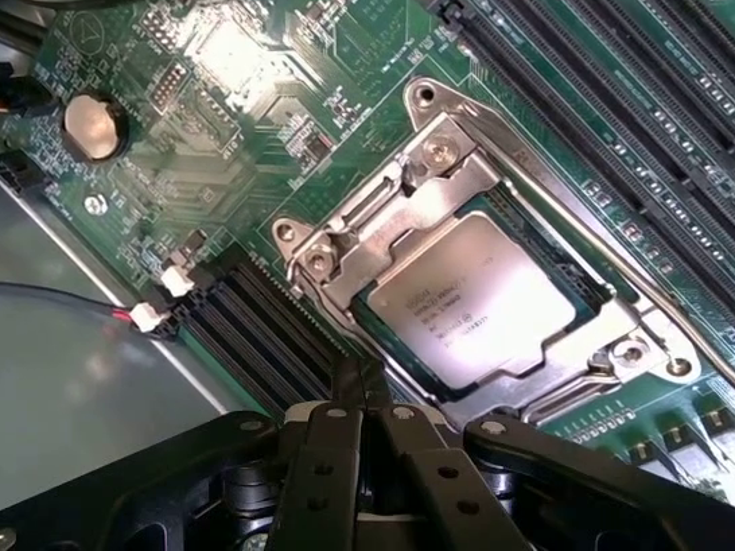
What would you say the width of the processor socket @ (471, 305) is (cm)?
Approximately 4.4 cm

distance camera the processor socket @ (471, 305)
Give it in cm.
Approximately 14.1 cm

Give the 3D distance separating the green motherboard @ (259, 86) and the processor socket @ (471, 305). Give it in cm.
Approximately 8.4 cm

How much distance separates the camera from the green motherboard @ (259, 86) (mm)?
Approximately 149 mm

